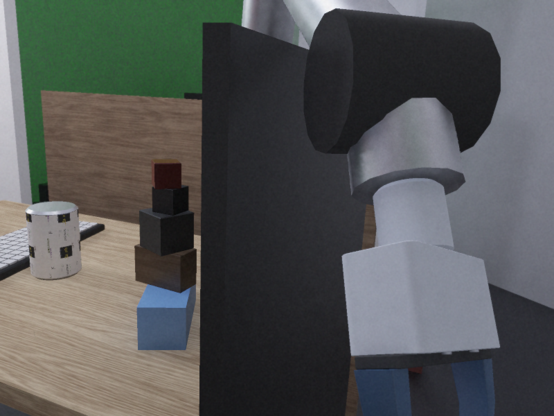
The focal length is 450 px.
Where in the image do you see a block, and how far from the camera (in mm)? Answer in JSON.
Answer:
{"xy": [166, 269], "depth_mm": 556}

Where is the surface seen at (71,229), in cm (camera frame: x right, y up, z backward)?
(-31.8, -3.3, -70.0)

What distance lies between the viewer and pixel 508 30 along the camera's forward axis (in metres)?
2.384

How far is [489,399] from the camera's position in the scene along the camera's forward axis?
262 mm

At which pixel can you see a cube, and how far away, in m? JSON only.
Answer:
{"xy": [166, 174], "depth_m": 0.528}

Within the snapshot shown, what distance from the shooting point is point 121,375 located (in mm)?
479

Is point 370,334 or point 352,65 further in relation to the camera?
point 352,65

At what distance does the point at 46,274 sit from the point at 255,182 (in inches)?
19.70

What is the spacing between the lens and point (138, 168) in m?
1.161

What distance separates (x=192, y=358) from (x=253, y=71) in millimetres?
343

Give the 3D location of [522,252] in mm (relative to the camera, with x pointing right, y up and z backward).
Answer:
(1320, -237, -2429)

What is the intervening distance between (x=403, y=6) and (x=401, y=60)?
2081mm

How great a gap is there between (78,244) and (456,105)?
25.01 inches

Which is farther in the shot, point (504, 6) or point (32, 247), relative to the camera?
point (504, 6)

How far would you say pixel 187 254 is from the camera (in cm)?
55.4

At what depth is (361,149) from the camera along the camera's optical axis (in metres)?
0.263

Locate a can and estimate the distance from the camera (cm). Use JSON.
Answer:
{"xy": [53, 240], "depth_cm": 68.4}

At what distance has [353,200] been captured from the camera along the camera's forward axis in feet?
2.312

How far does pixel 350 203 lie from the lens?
0.688 meters

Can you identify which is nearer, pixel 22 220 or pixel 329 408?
pixel 329 408
